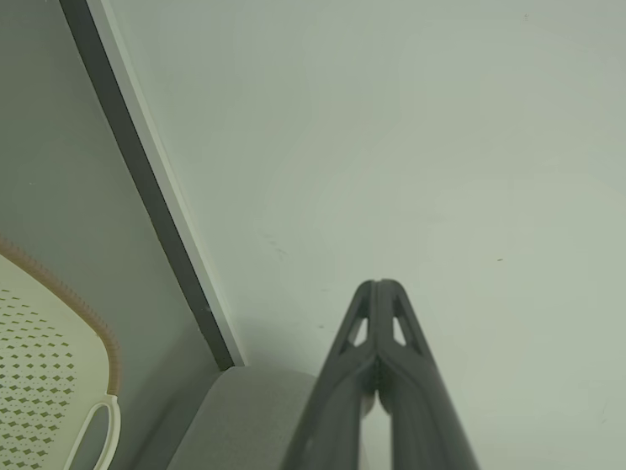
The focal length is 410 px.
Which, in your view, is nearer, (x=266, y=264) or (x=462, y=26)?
(x=462, y=26)

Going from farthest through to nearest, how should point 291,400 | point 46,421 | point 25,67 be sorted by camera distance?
point 291,400 > point 25,67 > point 46,421

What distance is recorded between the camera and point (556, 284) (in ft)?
2.113

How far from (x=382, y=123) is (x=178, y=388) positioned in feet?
1.952

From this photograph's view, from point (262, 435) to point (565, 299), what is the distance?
0.562 m

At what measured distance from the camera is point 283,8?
0.554 m

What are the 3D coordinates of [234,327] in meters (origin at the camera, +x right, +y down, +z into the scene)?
(-0.150, 0.180, 0.807)

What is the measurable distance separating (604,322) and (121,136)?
33.65 inches

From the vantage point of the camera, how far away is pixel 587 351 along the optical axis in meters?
0.686

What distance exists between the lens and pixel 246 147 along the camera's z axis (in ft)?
2.113

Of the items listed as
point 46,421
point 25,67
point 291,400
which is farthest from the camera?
point 291,400

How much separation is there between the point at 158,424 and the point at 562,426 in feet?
2.643

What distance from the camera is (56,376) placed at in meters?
0.467

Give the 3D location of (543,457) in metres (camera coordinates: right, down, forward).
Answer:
(0.523, 0.508, 0.819)

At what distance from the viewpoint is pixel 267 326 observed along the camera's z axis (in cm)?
79.2

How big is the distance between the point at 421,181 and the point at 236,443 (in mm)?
498

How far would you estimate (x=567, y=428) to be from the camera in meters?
0.768

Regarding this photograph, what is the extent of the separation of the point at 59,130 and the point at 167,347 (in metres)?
0.384

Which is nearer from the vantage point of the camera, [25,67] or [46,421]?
[46,421]

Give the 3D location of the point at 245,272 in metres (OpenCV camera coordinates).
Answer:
(-0.117, 0.068, 0.745)

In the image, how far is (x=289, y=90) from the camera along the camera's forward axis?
23.48 inches

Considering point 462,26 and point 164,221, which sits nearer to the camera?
point 462,26

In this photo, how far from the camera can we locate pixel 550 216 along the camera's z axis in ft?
1.959
